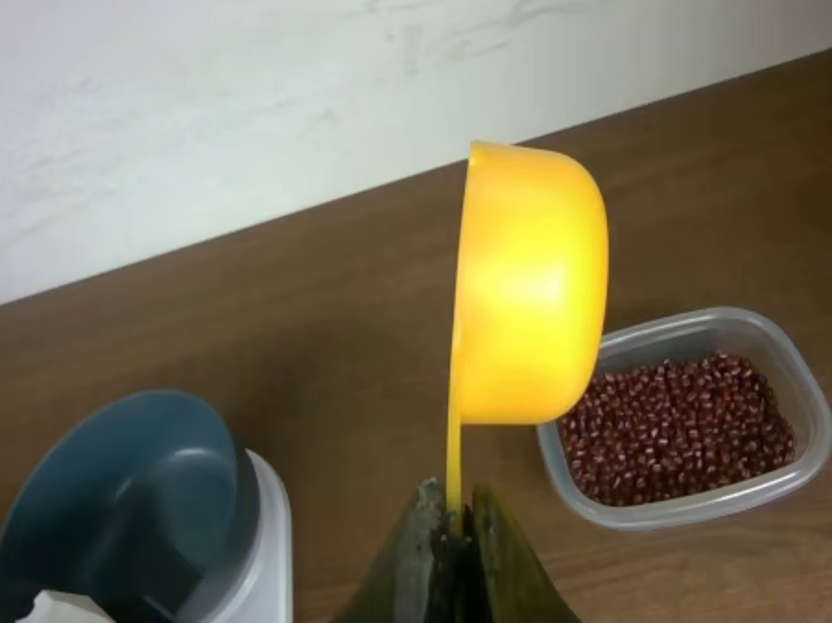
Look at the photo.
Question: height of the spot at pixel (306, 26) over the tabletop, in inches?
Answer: approx. 7.4 inches

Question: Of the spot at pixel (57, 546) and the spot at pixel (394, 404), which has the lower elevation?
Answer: the spot at pixel (394, 404)

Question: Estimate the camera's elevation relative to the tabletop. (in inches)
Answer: approx. 16.7 inches

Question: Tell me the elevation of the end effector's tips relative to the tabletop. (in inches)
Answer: approx. 13.0 inches

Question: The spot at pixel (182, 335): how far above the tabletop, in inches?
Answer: approx. 0.0 inches

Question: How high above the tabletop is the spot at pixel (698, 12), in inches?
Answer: approx. 3.4 inches

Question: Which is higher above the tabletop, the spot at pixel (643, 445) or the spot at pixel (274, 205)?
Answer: the spot at pixel (643, 445)

